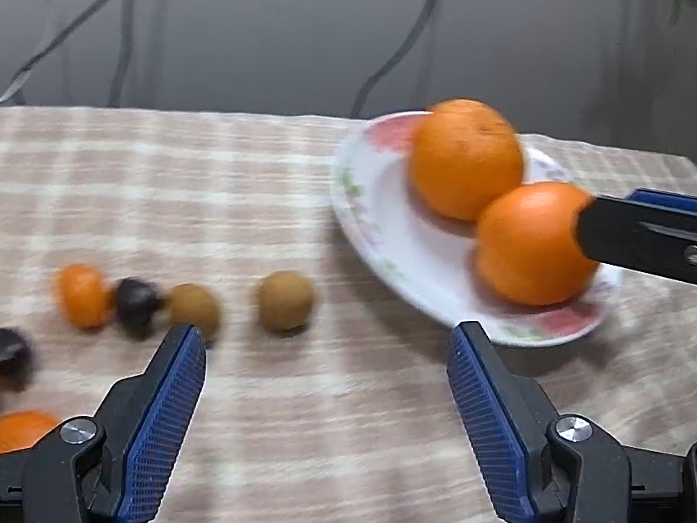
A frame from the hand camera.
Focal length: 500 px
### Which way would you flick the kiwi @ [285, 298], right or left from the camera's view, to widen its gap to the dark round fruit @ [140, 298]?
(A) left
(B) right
B

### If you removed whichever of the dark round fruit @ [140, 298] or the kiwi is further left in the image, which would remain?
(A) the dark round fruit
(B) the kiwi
B

